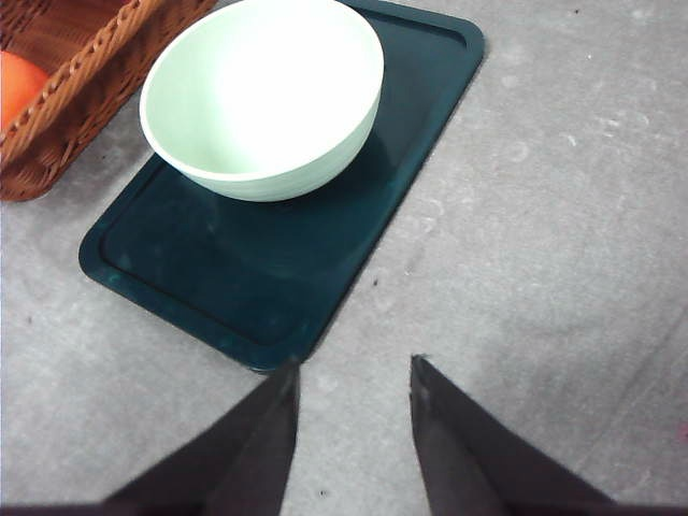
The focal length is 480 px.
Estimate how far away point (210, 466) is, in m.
0.076
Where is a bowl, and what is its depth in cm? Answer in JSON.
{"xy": [262, 95], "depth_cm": 31.4}
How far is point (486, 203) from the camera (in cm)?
27.7
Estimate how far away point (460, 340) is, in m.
0.245
